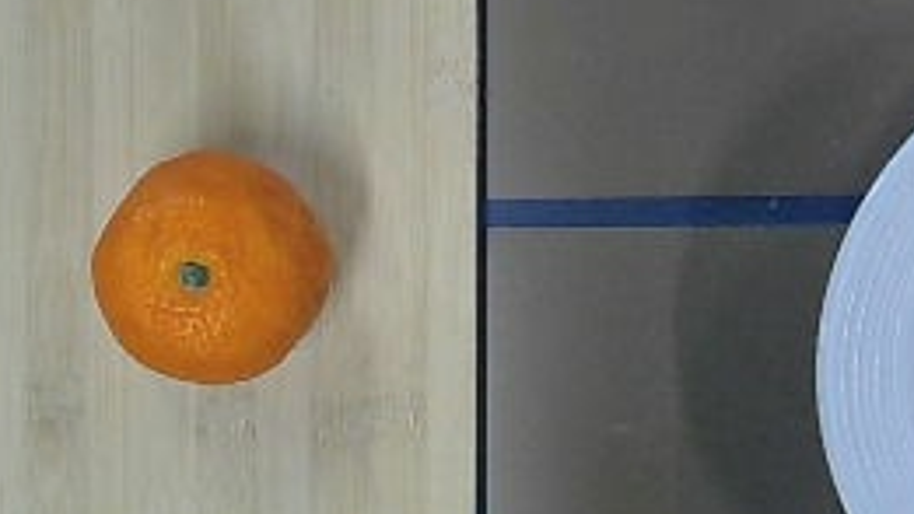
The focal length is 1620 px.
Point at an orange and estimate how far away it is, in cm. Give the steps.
Position in the image: (211, 260)
Edge pixels: (160, 373), (264, 166)
Apparent size = √((264 - 160)² + (373 - 166)²) = 232 px
Actual size ≈ 7.1 cm
Distance from the camera = focal length × actual size / apparent size = 1620 × 7.1 / 232 = 49.6 cm
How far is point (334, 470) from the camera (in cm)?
54.8
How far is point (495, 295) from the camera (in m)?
0.553
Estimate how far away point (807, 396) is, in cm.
55.4
